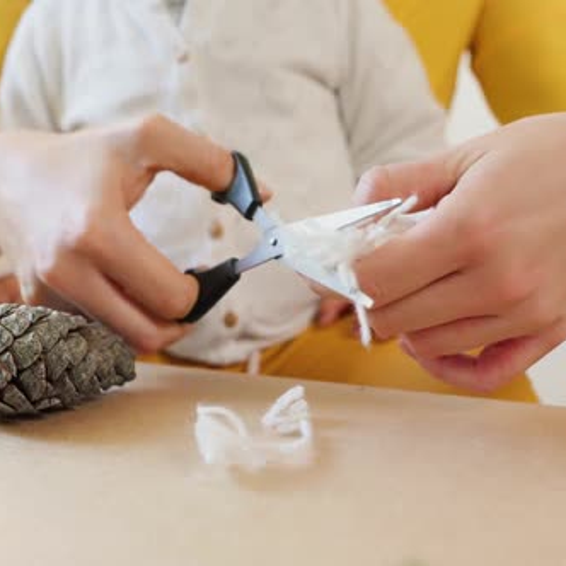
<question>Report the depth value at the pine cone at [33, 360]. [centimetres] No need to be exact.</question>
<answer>Roughly 57 cm from the viewpoint.</answer>
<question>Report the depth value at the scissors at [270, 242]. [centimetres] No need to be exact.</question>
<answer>Roughly 59 cm from the viewpoint.</answer>
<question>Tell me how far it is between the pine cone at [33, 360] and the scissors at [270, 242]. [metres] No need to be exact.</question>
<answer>I get 0.12 m.</answer>
